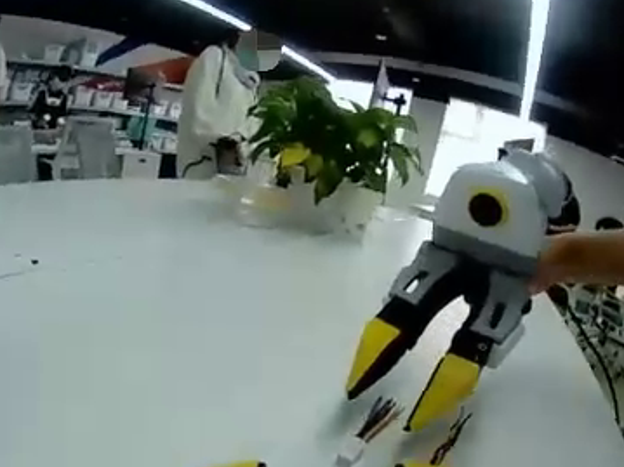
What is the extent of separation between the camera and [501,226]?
20.6cm

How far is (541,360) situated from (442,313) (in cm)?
14.8

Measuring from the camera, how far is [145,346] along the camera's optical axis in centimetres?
23.4

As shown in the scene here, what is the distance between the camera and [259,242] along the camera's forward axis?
60.5cm

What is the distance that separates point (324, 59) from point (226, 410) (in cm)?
610.7

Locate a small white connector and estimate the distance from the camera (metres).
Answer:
[351,455], 0.172 metres

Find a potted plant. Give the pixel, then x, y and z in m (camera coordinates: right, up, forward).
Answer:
(331, 151), at (0.035, 0.159, 0.699)

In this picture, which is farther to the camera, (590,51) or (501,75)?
(501,75)

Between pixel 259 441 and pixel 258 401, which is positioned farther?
pixel 258 401

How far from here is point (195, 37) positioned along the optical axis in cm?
514.5

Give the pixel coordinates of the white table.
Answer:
[9, 367]

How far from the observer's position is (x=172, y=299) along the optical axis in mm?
321

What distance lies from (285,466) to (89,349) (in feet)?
0.512

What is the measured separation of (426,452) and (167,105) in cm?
582.5

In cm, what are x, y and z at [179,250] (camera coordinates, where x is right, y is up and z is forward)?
(-17.5, -1.9, 46.4)

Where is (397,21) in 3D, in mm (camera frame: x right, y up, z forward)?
(960, 2621, 3830)

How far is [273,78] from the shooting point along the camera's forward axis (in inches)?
234.22

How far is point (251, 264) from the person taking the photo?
0.475m

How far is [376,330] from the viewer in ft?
0.659

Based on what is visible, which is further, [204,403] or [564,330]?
[564,330]
